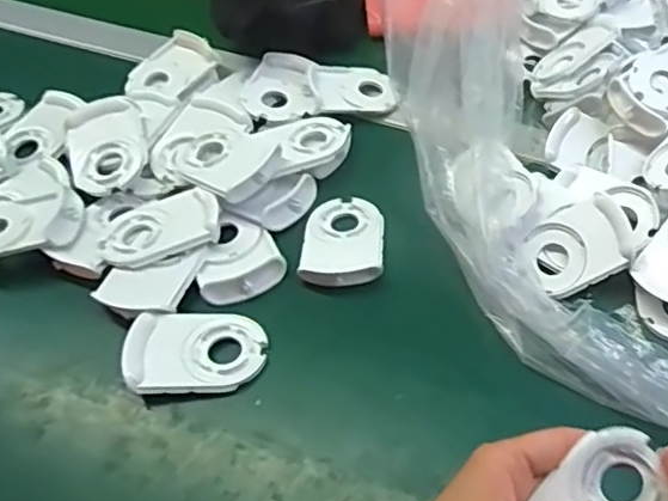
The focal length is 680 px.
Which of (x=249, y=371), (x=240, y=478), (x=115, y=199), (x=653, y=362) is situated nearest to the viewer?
(x=653, y=362)

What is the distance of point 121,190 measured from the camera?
574mm

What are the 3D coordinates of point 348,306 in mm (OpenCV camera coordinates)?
(13, 40, 495)

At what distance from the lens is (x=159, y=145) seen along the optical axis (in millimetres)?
590

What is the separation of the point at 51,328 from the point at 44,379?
41mm

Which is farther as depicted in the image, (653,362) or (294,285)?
(294,285)

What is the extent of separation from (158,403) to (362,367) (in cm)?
13.1

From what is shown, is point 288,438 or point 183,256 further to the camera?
point 183,256

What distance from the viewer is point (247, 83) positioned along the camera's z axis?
64.1 cm

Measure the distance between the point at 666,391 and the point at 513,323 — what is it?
11.2cm

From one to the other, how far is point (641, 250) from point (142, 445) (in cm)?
34.8

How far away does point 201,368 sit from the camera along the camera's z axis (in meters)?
0.466

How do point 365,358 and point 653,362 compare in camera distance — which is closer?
point 653,362

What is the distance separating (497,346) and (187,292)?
218 millimetres

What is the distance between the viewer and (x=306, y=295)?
1.648 ft

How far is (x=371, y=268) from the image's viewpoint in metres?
0.494

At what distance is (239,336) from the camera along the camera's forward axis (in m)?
0.480

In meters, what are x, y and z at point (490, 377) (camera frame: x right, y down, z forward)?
(0.104, 0.084, 0.440)

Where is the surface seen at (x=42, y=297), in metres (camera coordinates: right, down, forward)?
(-0.196, 0.033, 0.532)

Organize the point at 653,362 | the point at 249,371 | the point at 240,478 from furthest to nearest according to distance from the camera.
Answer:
the point at 249,371 → the point at 240,478 → the point at 653,362

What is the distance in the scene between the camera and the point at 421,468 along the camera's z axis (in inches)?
15.99

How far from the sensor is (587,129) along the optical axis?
53.6 cm

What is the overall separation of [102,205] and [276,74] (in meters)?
0.188
